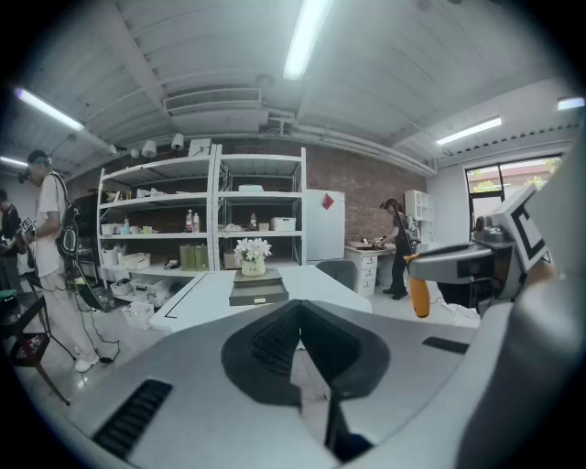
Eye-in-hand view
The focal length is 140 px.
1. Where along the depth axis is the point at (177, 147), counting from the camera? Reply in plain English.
The camera sees the point at (177, 147) at a depth of 1.22 m.
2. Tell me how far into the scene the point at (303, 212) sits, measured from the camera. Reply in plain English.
From the lens, the point at (303, 212) is about 1.49 m away.
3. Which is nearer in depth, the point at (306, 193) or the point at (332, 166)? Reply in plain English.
Between the point at (306, 193) and the point at (332, 166), the one that comes first in depth is the point at (306, 193).
